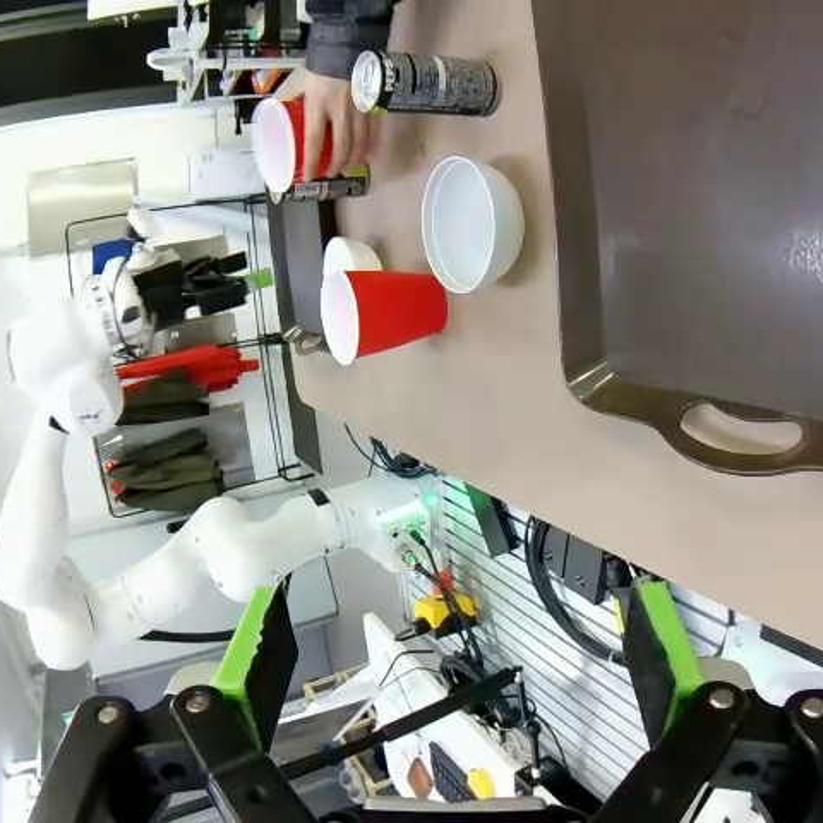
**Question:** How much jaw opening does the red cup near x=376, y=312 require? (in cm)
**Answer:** 7.7

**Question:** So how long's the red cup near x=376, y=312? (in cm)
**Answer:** 12.9

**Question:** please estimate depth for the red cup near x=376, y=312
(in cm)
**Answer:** 57.0

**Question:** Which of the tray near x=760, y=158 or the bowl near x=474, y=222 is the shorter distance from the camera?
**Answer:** tray

